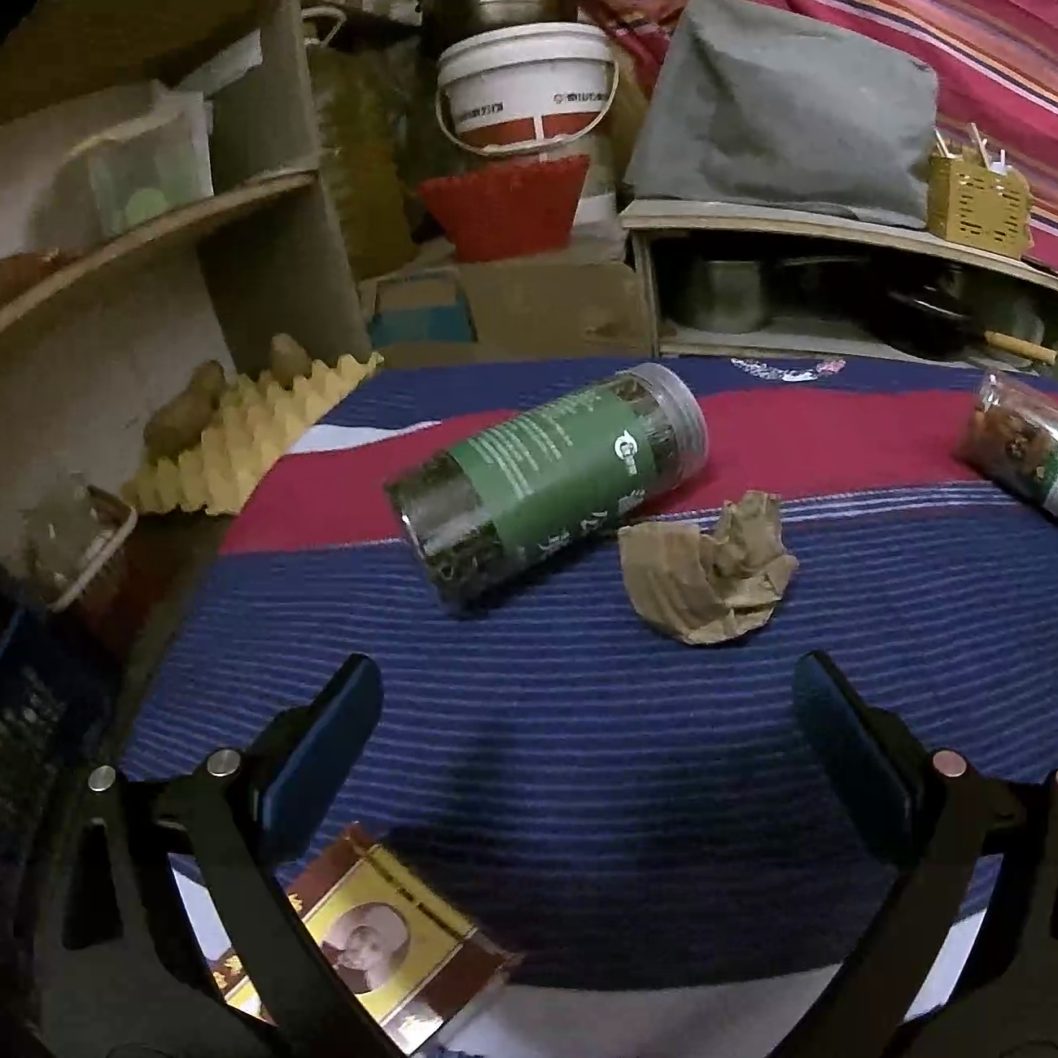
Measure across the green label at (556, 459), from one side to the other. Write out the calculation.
Actual span ≈ 5.2 cm
Edges: (532, 410), (593, 530)
Span in pixels = √((593 - 532)² + (530 - 410)²) = 135 px
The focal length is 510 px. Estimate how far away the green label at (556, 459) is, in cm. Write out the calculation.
Depth = focal length × actual span / span in pixels = 510 × 5.2 / 135 = 19.6 cm
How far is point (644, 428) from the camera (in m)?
0.20
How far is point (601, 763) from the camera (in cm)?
14.2
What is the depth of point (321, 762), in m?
0.08
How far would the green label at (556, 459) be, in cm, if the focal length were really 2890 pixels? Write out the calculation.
Depth = focal length × actual span / span in pixels = 2890 × 5.2 / 135 = 111.3 cm
